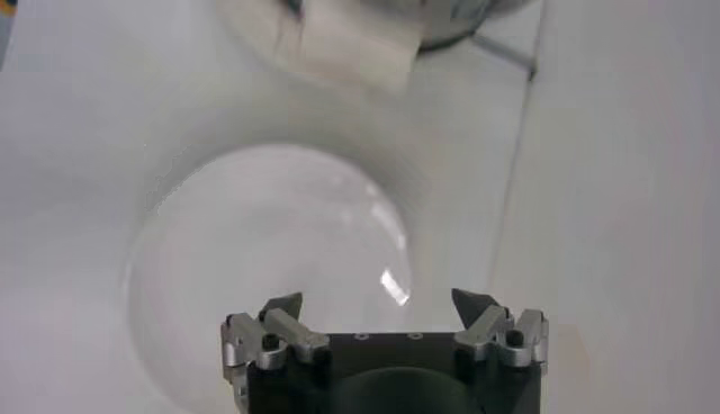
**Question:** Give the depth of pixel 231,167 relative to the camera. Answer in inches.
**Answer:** 15.0 inches

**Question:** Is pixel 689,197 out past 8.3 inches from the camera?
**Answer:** yep

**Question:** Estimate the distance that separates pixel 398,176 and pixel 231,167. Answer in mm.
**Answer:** 208 millimeters

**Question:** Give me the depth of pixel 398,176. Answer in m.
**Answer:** 0.482 meters

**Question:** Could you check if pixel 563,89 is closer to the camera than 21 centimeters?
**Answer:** nope

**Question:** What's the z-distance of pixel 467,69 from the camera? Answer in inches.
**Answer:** 20.2 inches

